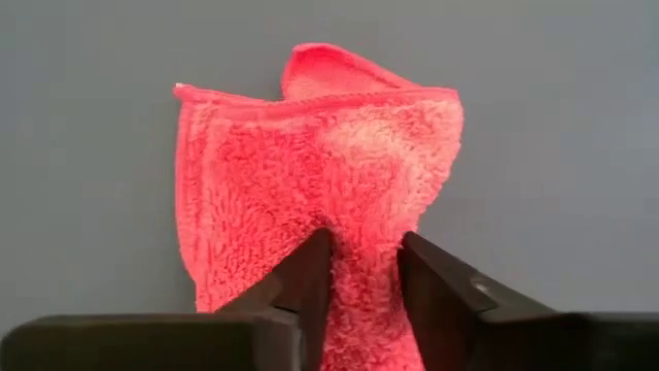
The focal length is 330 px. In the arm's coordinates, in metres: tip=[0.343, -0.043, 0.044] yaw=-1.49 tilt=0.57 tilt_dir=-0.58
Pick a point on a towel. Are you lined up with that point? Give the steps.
Towel: at (362, 270)
Going straight down, the gripper lands at: (363, 247)
Offset right in the picture ≈ -0.001 m
Offset up in the picture ≈ -0.007 m
Picture right, in the arm's axes = (cos(yaw), sin(yaw)) = (cos(-1.49), sin(-1.49)) = (0.081, -0.997)
Picture up, in the arm's axes = (-sin(yaw), cos(yaw)) = (0.997, 0.081)
Move = offset right * picture right + offset up * picture up = -0.001 * (0.081, -0.997) + (-0.007) * (0.997, 0.081) = (-0.007, 0.000) m
Goal = tip + move = (0.343, -0.043) + (-0.007, 0.000) = (0.336, -0.043) m
Length of the move = sqrt((-0.007)^2 + 0.000^2) = 0.007 m
Lined up (within 0.02 m)? 0.007 < 0.02, so yes
